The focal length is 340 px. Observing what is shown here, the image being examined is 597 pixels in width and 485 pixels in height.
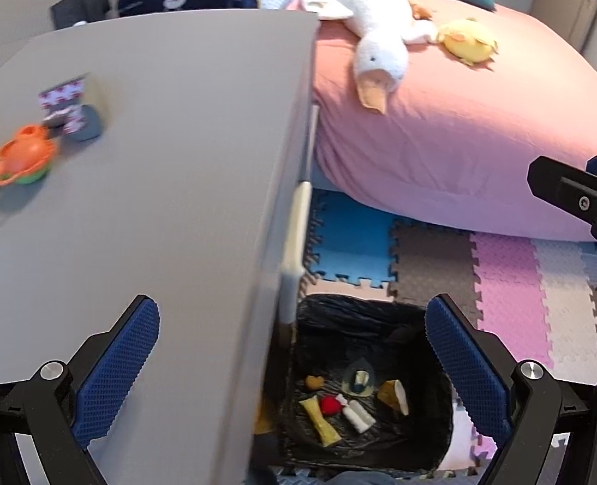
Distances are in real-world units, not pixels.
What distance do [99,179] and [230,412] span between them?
16.3cm

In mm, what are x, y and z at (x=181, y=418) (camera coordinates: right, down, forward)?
(-49, 75, 122)

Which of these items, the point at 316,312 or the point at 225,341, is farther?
the point at 316,312

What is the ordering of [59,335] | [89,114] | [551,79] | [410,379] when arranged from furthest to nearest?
1. [551,79]
2. [410,379]
3. [89,114]
4. [59,335]

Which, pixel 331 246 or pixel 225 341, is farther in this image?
pixel 331 246

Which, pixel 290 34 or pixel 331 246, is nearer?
pixel 290 34

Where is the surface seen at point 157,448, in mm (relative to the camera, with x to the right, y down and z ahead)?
(-58, 88, 114)

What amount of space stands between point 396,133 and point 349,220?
378mm

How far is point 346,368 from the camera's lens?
0.81 m

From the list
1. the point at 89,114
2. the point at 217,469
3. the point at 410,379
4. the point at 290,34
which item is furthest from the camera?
the point at 410,379

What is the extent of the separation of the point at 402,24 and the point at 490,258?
0.83 m

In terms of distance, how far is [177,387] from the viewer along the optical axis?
13.0 cm

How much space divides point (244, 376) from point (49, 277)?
121mm

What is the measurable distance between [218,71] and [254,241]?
0.18 metres

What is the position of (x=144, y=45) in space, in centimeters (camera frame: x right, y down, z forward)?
(-17.3, -21.7, 30.1)

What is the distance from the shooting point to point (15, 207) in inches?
6.87

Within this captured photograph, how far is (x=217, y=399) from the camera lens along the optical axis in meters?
0.13

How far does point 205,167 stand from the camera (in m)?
0.20

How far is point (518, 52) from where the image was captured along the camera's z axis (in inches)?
40.11

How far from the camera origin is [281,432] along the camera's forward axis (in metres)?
0.56

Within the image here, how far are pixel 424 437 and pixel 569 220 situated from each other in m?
0.90

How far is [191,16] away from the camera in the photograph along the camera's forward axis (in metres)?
0.35

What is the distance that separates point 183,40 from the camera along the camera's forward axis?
30.4cm
